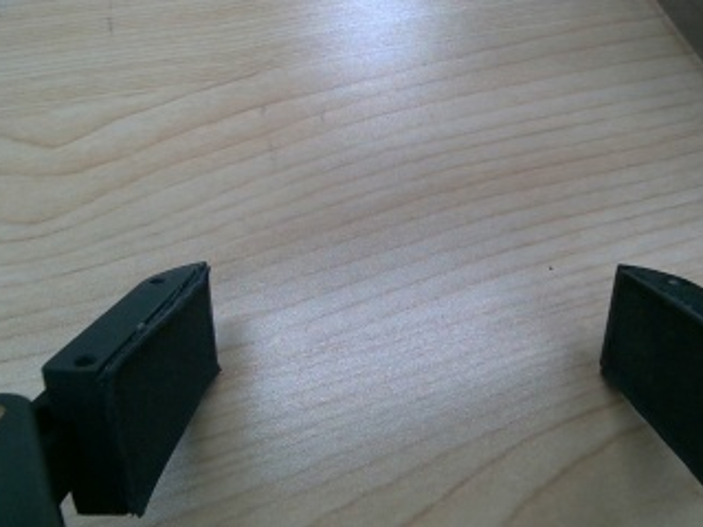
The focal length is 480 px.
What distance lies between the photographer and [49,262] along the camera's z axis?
11.4cm

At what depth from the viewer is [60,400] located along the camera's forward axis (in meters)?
0.06

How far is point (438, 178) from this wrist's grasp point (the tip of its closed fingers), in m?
0.03

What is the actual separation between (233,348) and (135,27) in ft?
0.38

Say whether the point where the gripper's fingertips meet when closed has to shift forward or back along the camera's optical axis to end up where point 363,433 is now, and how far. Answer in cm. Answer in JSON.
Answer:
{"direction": "back", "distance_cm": 1.9}

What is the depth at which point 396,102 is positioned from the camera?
0.14m

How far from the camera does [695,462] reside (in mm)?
66

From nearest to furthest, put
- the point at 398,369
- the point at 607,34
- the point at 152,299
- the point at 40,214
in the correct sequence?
the point at 152,299 → the point at 398,369 → the point at 40,214 → the point at 607,34

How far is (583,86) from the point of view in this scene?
0.452ft

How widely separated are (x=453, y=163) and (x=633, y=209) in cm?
4.7

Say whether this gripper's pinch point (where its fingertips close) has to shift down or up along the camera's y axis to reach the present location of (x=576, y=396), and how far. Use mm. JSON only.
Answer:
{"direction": "down", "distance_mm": 20}

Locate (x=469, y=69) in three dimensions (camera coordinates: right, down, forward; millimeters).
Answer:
(35, -58, 142)

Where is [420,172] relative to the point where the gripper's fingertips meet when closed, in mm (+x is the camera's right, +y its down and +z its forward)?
(5, -31, 11)

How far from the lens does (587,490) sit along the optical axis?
0.09m

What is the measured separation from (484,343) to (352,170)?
0.182 feet

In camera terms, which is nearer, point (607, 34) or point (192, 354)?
point (192, 354)

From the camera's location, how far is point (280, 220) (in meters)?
0.12

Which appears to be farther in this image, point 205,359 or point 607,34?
point 607,34

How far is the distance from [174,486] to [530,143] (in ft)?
0.39

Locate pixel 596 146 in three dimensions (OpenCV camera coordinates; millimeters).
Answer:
(67, -32, 127)

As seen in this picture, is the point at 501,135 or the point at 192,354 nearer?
the point at 192,354

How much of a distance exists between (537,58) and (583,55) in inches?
0.58

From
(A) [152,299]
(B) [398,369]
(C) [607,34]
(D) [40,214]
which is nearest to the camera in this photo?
(A) [152,299]

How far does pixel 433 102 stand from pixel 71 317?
0.11 metres

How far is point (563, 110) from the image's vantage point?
0.13 m

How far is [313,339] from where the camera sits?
4.08 inches

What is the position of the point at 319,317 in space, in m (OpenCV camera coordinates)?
(-0.007, 0.012, 0.106)
